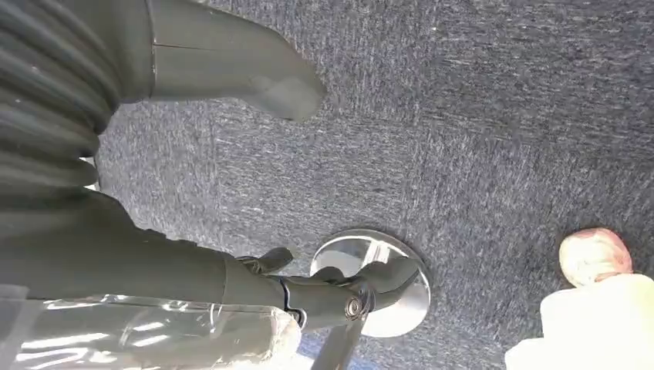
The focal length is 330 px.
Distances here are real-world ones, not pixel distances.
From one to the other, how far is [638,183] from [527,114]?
0.226 m

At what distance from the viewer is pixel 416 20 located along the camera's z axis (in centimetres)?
61.1

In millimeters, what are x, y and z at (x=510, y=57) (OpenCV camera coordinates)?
(321, -228, 581)

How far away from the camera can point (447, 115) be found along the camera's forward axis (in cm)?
66.0

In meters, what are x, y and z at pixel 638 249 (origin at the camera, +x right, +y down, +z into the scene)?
(0.593, 0.119, 0.631)

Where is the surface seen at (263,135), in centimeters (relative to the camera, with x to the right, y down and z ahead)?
(-16.2, -13.0, 83.9)

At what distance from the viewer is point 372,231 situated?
82.6 centimetres

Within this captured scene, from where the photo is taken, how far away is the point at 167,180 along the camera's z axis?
3.417ft

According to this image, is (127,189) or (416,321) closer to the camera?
(416,321)

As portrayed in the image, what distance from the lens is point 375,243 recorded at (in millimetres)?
815

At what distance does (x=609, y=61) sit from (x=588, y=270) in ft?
1.218

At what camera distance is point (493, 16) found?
565 millimetres

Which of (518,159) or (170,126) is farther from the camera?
(170,126)

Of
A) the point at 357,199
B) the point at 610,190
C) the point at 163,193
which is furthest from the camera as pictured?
the point at 163,193

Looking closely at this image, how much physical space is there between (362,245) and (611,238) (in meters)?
0.491

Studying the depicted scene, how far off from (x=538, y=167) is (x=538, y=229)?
0.137m

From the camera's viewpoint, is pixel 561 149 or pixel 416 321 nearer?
pixel 561 149

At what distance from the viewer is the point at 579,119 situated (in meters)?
0.581

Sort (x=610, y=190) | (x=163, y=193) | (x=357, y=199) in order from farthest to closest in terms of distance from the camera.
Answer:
(x=163, y=193) → (x=357, y=199) → (x=610, y=190)

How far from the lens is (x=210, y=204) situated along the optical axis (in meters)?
1.014

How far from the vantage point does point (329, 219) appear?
873 mm

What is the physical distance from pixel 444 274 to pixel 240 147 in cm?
61.0

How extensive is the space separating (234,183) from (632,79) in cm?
87.4
